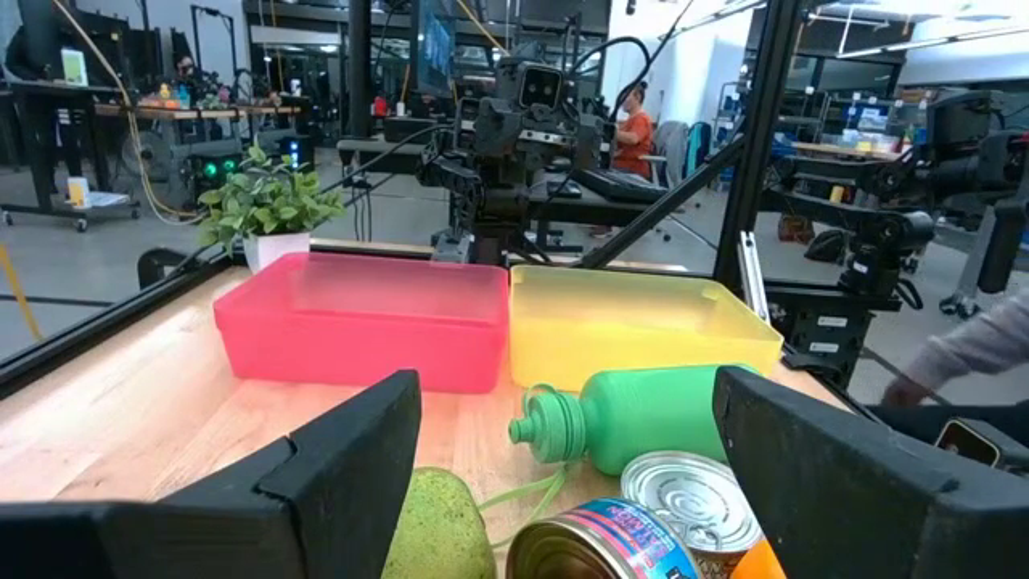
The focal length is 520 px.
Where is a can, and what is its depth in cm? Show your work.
Pixel: (605, 541)
Opposite edges: (515, 537), (676, 537)
Size in pixels = 676 − 515 = 161 px
Actual size ≈ 6.9 cm
Depth = focal length × actual size ÷ size in pixels = 520 × 6.9 ÷ 161 = 22.3 cm
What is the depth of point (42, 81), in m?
3.615
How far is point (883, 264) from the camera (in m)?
0.787
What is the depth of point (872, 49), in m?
4.196
